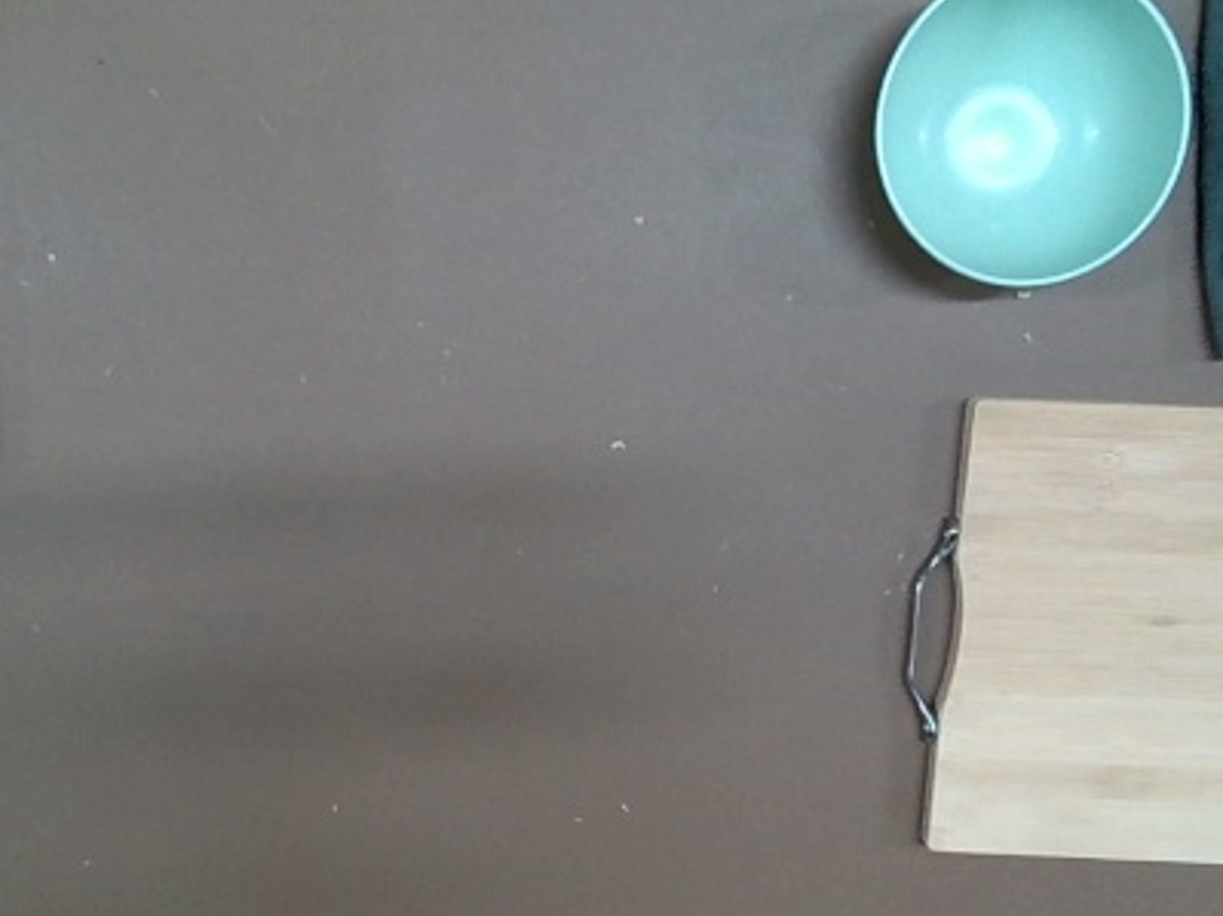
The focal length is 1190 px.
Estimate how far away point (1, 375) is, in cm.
59.6
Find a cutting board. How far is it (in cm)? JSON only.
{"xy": [1187, 657], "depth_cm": 59.8}
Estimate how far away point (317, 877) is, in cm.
65.4
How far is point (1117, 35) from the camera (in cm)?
50.4
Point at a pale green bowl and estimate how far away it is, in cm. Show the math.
Position in the image: (1031, 133)
Edges: (878, 122), (1190, 122)
Apparent span = 1190 - 878 = 312 px
Physical span ≈ 13.1 cm
Distance from the camera = focal length × physical span / apparent span = 1190 × 13.1 / 312 = 50.0 cm
